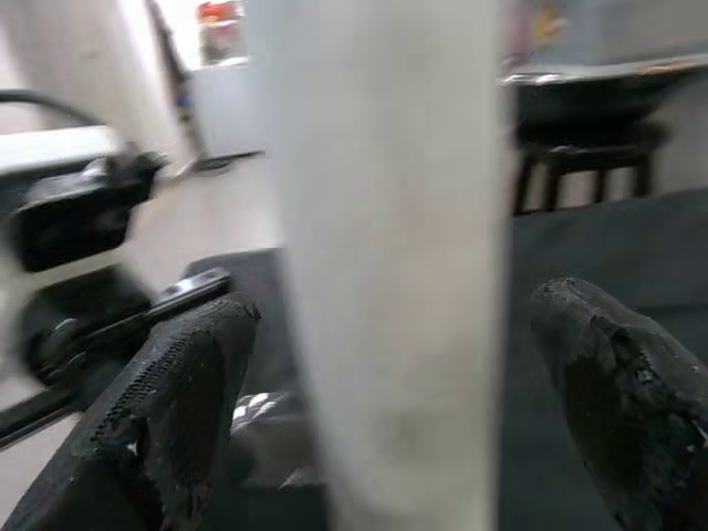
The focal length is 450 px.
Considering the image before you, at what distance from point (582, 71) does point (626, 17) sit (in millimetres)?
120

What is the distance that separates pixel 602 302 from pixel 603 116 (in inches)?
36.24

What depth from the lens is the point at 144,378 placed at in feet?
0.219

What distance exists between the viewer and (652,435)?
6.4 centimetres

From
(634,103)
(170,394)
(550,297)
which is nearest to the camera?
(170,394)

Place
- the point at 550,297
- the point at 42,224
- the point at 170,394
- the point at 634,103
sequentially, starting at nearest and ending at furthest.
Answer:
the point at 170,394 < the point at 550,297 < the point at 42,224 < the point at 634,103

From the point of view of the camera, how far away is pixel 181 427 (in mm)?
66

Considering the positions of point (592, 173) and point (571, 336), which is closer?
point (571, 336)

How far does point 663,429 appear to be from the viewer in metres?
0.063

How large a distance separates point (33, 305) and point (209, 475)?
141 millimetres

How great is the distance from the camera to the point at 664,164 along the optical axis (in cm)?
86.7

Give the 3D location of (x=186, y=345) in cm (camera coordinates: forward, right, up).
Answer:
(7.3, -2.8, -1.4)

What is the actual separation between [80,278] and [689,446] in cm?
19.8

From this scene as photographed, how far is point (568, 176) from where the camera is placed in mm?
903

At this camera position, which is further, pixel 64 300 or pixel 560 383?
pixel 64 300

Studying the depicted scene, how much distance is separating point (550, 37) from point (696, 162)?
1.223 ft

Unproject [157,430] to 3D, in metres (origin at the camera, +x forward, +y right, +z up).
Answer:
(0.062, -0.028, -0.024)

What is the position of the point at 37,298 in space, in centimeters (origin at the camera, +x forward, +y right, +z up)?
(17.0, -12.2, -1.4)

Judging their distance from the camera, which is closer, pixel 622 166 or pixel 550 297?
pixel 550 297

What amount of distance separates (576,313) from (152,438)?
0.073 meters

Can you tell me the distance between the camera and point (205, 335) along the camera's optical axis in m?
0.077

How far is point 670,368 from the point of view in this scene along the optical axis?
0.209ft

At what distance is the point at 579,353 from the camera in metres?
0.077
